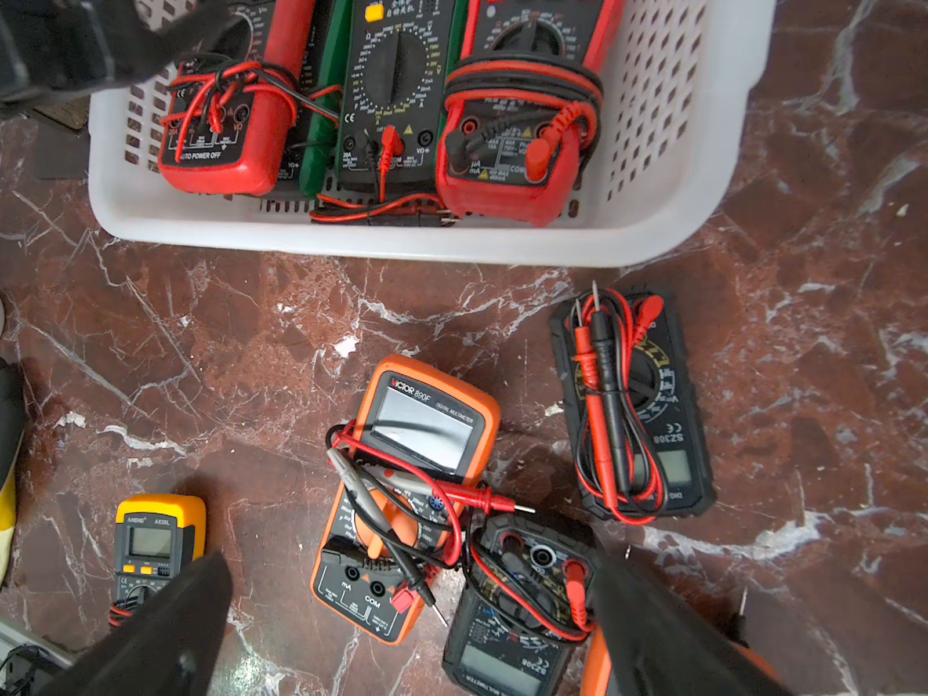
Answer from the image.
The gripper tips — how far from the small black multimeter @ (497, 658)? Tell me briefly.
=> Close to 0.188 metres.
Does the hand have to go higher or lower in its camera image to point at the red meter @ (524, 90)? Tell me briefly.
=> Up in the wrist-cam view.
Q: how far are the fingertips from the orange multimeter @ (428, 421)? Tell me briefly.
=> Around 0.138 metres, I'd say.
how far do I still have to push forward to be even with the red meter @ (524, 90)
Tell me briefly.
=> 0.166 metres ahead.
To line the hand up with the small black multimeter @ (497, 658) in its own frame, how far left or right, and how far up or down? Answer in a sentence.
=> Go 0.051 metres right and 0.167 metres down.
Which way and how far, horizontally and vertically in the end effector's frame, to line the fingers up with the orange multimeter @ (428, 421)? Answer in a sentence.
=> It's 0.010 metres right and 0.051 metres down in the gripper's frame.
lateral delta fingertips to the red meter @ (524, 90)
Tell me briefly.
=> 0.055 metres right, approximately.
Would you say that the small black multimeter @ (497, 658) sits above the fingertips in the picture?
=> No.
